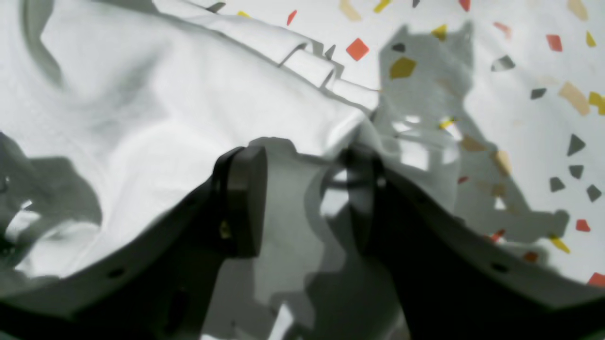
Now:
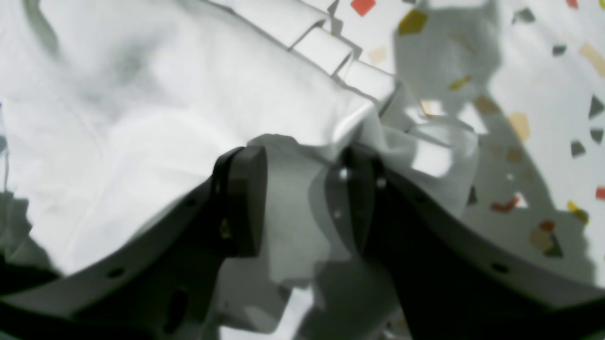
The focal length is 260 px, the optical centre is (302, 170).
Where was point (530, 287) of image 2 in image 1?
on the gripper
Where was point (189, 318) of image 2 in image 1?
on the gripper
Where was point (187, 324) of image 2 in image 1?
on the gripper
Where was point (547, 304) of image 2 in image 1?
on the gripper
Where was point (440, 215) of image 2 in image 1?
on the gripper
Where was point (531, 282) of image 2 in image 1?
on the gripper
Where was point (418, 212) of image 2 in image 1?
on the gripper
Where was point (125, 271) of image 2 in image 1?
on the gripper
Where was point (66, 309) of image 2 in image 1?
on the gripper
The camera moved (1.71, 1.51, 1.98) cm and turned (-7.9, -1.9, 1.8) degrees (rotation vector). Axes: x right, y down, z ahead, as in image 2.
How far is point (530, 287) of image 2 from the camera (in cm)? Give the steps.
Same point in image 1: it moves with the camera, so can't triangulate
Depth by eye ≈ 4.7 cm
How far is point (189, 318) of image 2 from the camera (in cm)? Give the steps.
Same point in image 1: it moves with the camera, so can't triangulate
Depth by eye ≈ 7.2 cm
